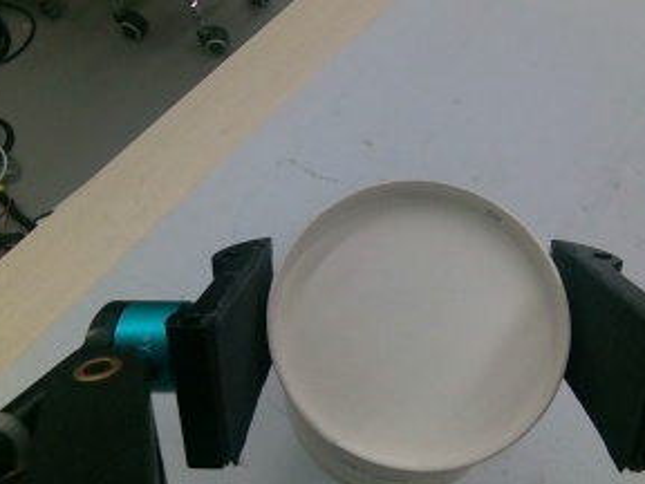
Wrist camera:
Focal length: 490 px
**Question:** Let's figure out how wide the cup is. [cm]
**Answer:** 4.7 centimetres.

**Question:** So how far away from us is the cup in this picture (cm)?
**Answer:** 6.9 centimetres.

